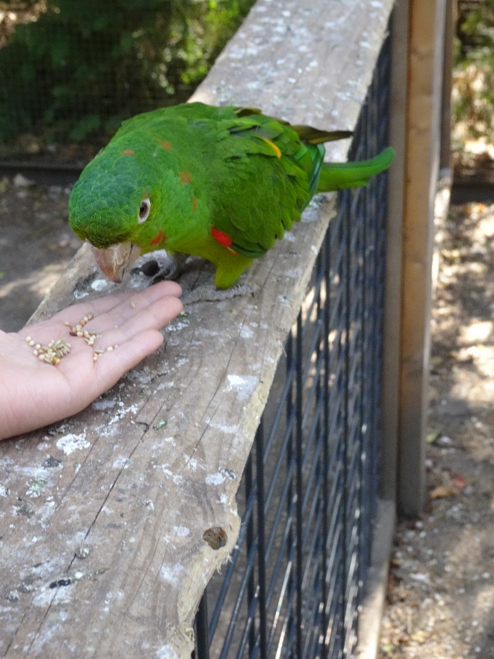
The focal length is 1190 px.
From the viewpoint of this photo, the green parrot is 76.9 centimeters away.
